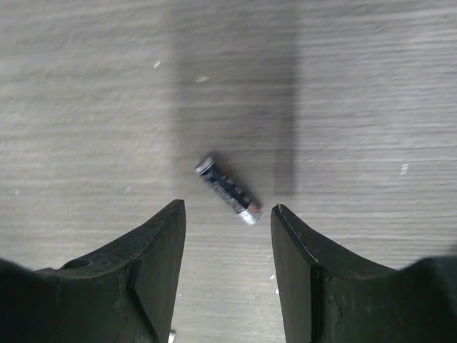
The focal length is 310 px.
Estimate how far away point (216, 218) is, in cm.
17.3
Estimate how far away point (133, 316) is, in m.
0.07
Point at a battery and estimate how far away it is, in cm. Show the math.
Position in the image: (222, 184)
Edges: (200, 160), (257, 220)
Apparent span = sqrt((257 - 200)**2 + (220 - 160)**2) = 83 px
Actual span ~ 4.4 cm
Depth = focal length * actual span / apparent span = 310 * 4.4 / 83 = 16.4 cm
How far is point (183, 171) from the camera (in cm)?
16.3
